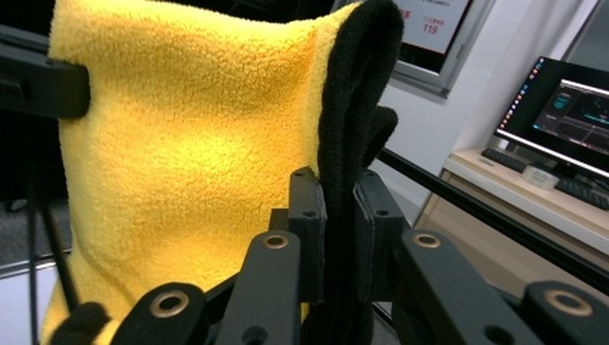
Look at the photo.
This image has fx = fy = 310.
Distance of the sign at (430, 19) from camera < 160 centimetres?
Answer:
yes
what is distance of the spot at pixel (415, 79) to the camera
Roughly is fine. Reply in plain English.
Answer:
The camera is 122 centimetres from the spot at pixel (415, 79).
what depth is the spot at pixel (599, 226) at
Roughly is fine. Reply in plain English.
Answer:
Roughly 92 centimetres from the viewpoint.
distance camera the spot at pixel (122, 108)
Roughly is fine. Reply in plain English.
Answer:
The spot at pixel (122, 108) sits about 14 centimetres away.
